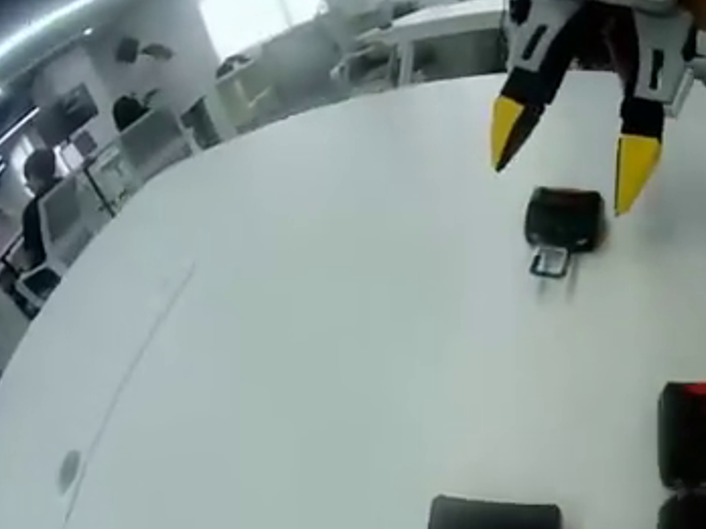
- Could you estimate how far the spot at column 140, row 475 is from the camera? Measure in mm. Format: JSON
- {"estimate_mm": 259}
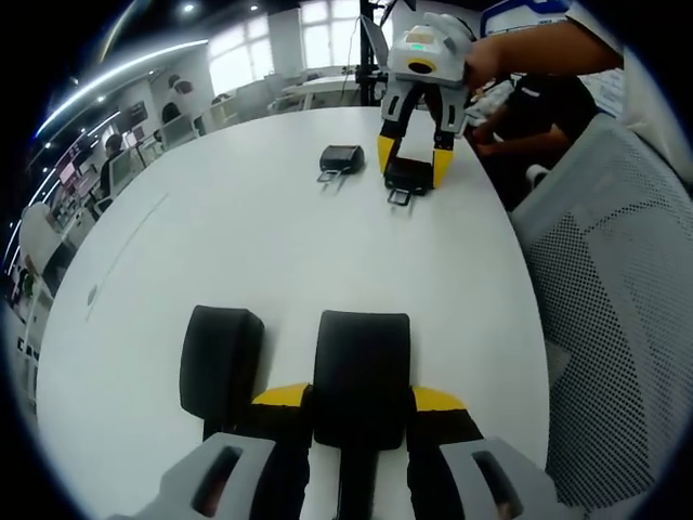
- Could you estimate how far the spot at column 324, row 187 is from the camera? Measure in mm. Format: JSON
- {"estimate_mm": 257}
